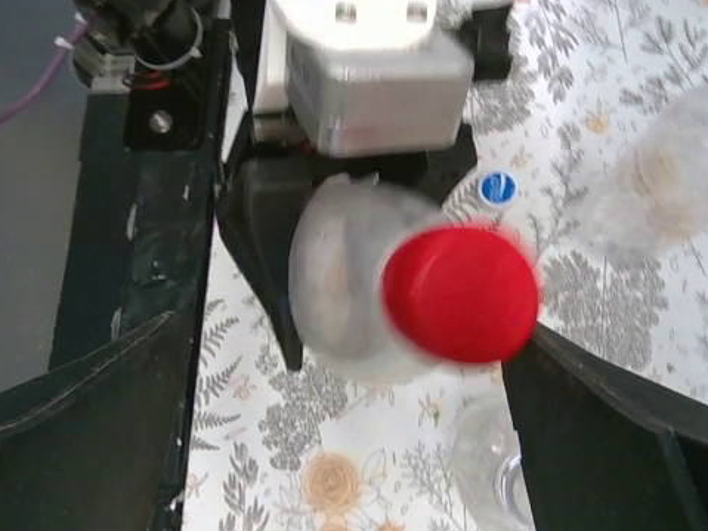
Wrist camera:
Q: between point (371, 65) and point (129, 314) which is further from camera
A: Point (129, 314) is deeper.
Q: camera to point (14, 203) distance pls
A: That's 501 millimeters.
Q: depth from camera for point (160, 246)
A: 474 millimeters.
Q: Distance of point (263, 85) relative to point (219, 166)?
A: Straight line: 320 millimeters.
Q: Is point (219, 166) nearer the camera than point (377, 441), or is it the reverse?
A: It's point (377, 441).
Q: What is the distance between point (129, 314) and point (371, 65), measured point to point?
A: Around 384 millimeters.
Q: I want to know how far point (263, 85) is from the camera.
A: Close to 177 millimeters.
